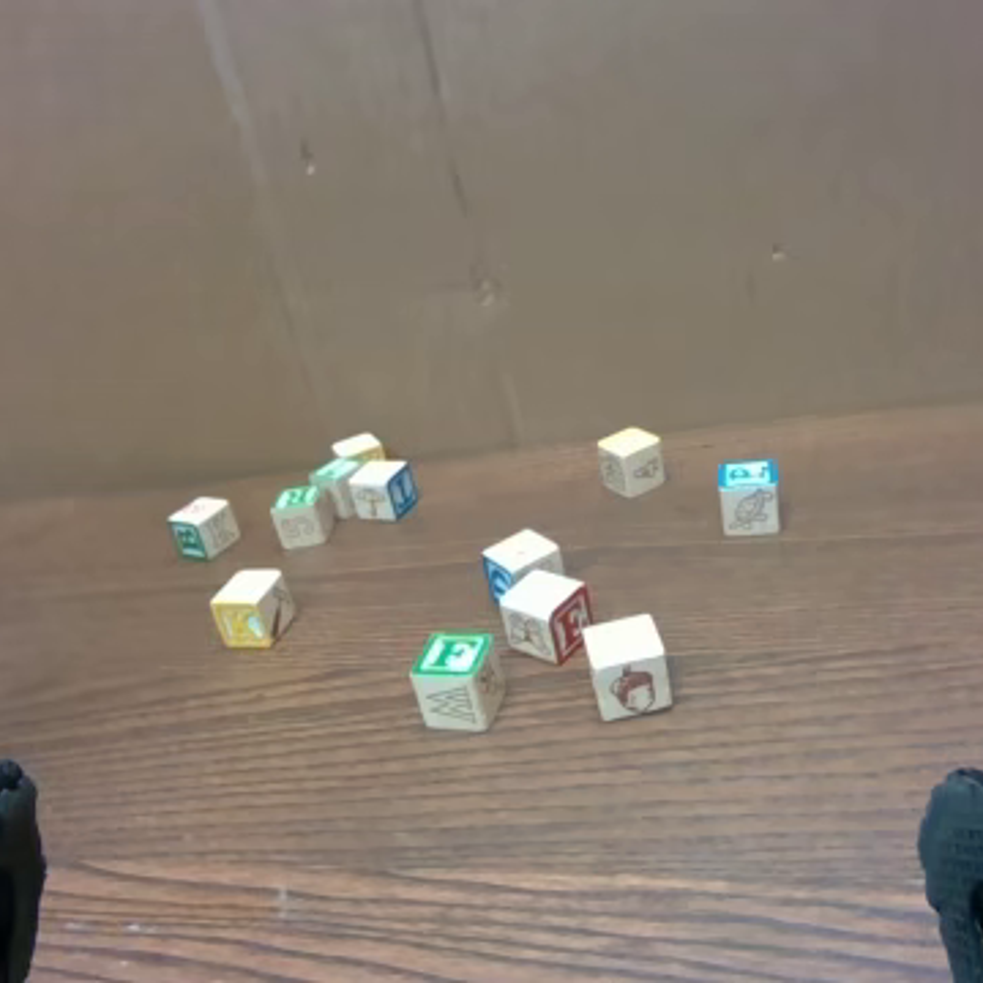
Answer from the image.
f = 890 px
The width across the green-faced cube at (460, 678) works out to 3.9 centimetres.
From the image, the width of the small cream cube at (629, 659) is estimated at 2.9 centimetres.
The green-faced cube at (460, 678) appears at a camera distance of 37.7 centimetres.
